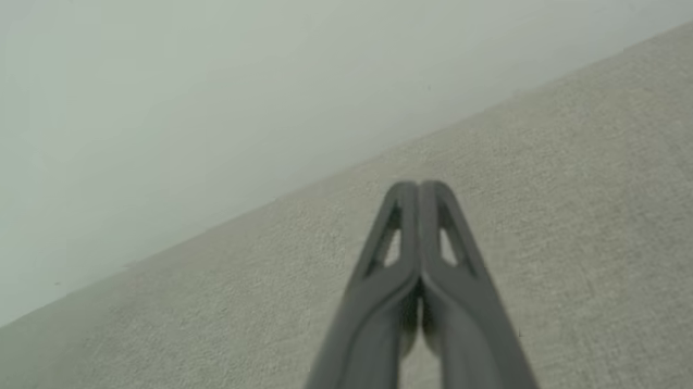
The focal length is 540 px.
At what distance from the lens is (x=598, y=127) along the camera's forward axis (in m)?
0.318

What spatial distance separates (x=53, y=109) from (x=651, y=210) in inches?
28.24

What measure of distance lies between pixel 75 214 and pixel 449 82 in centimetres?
57.3

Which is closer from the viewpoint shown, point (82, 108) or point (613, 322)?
point (613, 322)

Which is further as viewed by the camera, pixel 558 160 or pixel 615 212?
pixel 558 160

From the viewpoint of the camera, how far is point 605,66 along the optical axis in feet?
1.281

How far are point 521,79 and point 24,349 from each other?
0.590 metres

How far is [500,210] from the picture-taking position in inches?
11.92

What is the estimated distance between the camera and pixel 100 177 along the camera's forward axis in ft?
2.531

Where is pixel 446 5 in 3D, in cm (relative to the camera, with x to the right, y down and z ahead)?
(11.0, -21.0, 57.0)

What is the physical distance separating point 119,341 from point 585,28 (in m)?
0.547

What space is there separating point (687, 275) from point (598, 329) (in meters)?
0.043

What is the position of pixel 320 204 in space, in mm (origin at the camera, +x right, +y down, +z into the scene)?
(-21, 8, 448)

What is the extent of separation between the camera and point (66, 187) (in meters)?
0.792

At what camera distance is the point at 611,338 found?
20.3 centimetres

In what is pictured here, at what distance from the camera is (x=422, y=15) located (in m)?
0.581

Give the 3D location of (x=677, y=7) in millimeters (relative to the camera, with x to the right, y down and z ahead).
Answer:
(361, -206, 530)

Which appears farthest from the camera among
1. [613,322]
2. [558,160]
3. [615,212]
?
[558,160]

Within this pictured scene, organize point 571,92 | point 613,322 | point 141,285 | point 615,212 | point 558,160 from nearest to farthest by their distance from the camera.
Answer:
point 613,322
point 615,212
point 558,160
point 571,92
point 141,285

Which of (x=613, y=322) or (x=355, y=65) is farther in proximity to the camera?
(x=355, y=65)

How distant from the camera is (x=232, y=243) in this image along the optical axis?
477 mm

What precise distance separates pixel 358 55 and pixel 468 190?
1.071 feet

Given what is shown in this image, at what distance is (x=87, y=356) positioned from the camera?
44.3 centimetres
